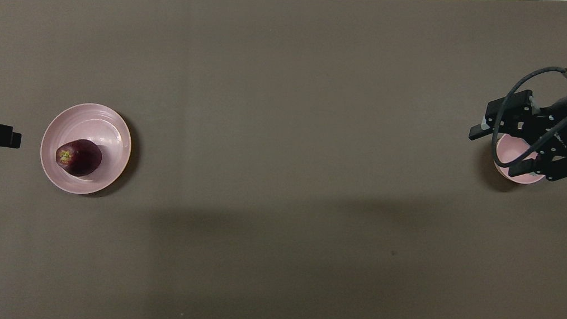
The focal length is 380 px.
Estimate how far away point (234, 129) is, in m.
0.884
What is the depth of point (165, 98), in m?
0.888
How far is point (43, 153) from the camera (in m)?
0.854
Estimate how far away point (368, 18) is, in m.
0.928
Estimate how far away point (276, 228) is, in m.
0.854
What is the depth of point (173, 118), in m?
0.883
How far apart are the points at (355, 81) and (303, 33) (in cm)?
17.4
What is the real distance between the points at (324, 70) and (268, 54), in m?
0.138
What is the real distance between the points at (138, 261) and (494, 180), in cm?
80.9
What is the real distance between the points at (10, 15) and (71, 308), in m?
0.706
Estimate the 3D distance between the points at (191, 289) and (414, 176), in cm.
55.3
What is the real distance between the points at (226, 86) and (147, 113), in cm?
19.0
